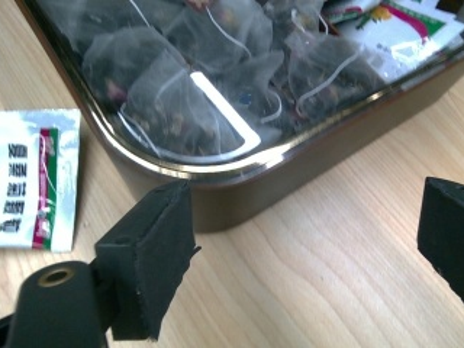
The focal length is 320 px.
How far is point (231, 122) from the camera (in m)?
0.13
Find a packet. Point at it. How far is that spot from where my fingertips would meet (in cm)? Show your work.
Where the fingertips would meet: at (304, 192), depth ~ 11.2 cm
Packet: at (25, 141), depth ~ 15.1 cm
Forward = object depth - fingertip depth = 15.1 - 11.2 = 3.9 cm
Right of the fingertips ~ -13.2 cm
Down from the fingertips ~ -2.2 cm
Distance = sqrt(forward**2 + right**2 + down**2) = sqrt(3.9**2 + (-13.2)**2 + (-2.2)**2) = 13.9 cm
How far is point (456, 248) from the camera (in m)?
0.08
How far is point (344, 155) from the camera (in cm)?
18.5
